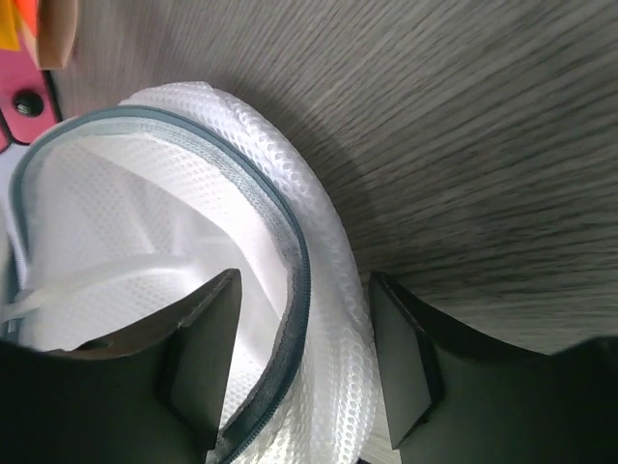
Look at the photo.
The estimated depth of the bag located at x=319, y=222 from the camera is 12.1 centimeters.
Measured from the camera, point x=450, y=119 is 10.2 centimeters away.
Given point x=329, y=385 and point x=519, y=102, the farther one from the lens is point x=329, y=385.
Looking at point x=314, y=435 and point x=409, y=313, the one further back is point x=314, y=435.
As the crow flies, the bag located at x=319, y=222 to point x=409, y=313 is 4.1 centimeters.
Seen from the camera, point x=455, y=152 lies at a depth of 10.5 centimeters.
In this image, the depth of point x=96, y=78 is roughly 31.6 centimeters.
